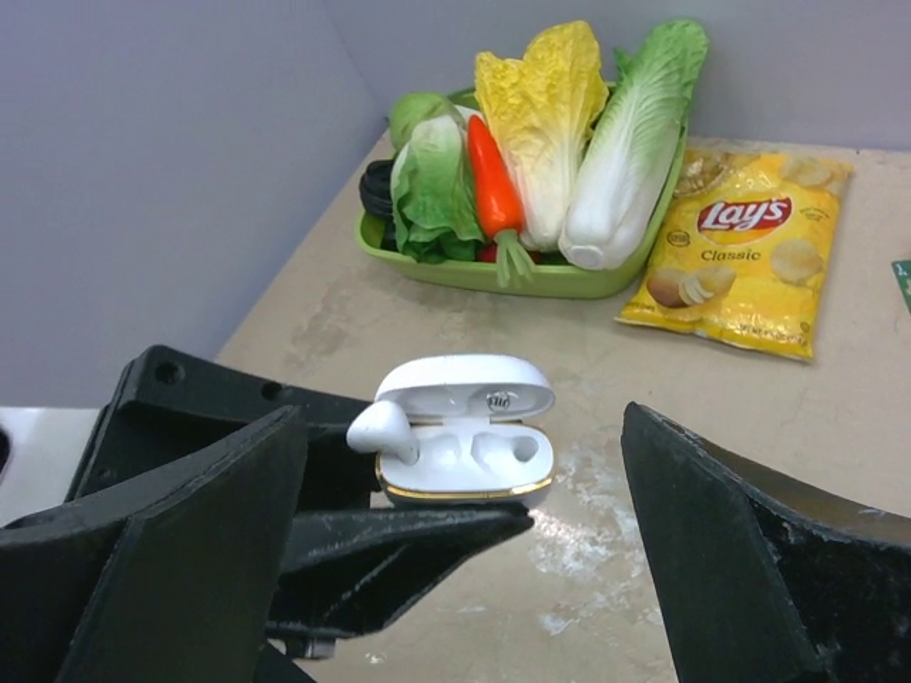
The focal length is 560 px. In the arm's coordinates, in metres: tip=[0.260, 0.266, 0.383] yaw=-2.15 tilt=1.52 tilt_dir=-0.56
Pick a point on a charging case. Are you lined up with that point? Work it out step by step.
Charging case: pixel (466, 404)
Going straight down, the gripper lands at: (486, 449)
Offset right in the image ≈ -0.003 m
Offset up in the image ≈ 0.011 m
Image right, in the arm's axes = (cos(yaw), sin(yaw)) = (cos(-2.15), sin(-2.15)) = (-0.547, -0.837)
Image up, in the arm's axes = (-sin(yaw), cos(yaw)) = (0.837, -0.547)
Move = offset right × image right + offset up × image up = -0.003 × (-0.547, -0.837) + 0.011 × (0.837, -0.547) = (0.011, -0.004) m
New position = tip + move = (0.260, 0.266) + (0.011, -0.004) = (0.271, 0.262) m
Distance to move = √(0.011² + (-0.004)²) = 0.012 m
Lined up (within 0.02 m)? 0.012 < 0.02, so yes
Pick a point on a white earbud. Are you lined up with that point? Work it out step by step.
White earbud: pixel (380, 430)
Going straight down, the gripper lands at: (486, 449)
Offset right in the image ≈ -0.023 m
Offset up in the image ≈ 0.000 m
Image right, in the arm's axes = (cos(yaw), sin(yaw)) = (cos(-2.15), sin(-2.15)) = (-0.547, -0.837)
Image up, in the arm's axes = (-sin(yaw), cos(yaw)) = (0.837, -0.547)
Move = offset right × image right + offset up × image up = -0.023 × (-0.547, -0.837) + 0.000 × (0.837, -0.547) = (0.013, 0.019) m
New position = tip + move = (0.260, 0.266) + (0.013, 0.019) = (0.273, 0.285) m
Distance to move = √(0.013² + 0.019²) = 0.023 m
Lined up (within 0.02 m)? 0.023 ≥ 0.02, so no
